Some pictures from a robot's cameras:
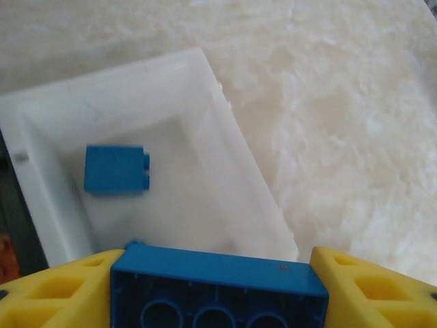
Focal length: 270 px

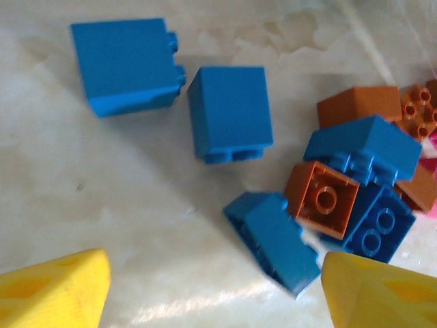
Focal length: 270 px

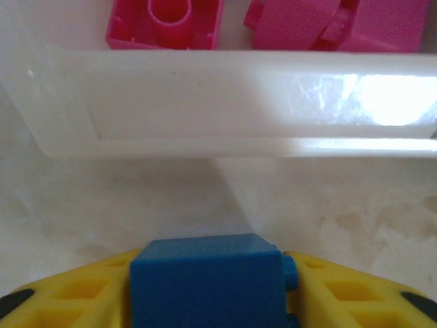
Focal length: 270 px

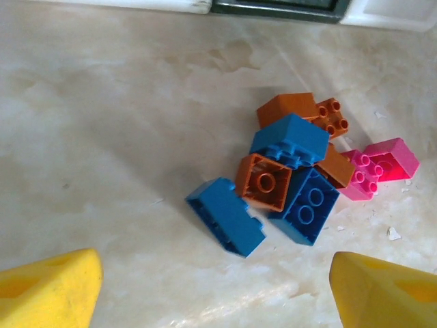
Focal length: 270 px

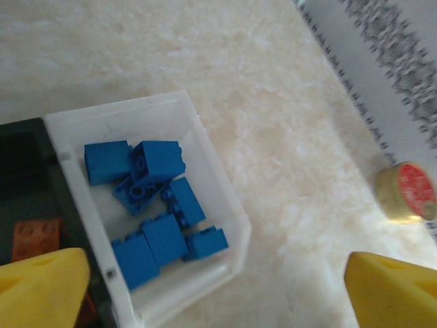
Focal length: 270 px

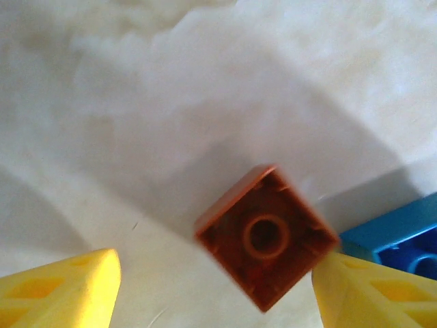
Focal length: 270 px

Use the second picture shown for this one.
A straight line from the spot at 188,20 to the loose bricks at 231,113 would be 0.069 m long.
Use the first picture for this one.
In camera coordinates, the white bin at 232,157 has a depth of 0.168 m.
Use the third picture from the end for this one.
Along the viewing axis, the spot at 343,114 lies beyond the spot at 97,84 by 0.073 m.
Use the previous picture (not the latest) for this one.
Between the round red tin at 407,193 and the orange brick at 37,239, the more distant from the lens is the round red tin.
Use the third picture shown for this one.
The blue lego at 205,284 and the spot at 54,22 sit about 0.110 m from each other.
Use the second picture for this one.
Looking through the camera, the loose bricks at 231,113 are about 0.122 m away.
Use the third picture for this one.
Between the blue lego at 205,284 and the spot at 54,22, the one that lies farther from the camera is the spot at 54,22.
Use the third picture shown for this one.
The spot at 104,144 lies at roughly 0.066 m from the camera.
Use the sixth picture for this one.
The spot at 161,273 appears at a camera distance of 0.100 m.
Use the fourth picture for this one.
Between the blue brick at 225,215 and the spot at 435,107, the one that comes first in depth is the blue brick at 225,215.
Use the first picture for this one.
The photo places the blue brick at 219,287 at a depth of 0.072 m.
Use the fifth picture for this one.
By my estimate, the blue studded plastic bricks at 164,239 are 0.243 m from the camera.
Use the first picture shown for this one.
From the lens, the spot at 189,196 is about 0.225 m away.
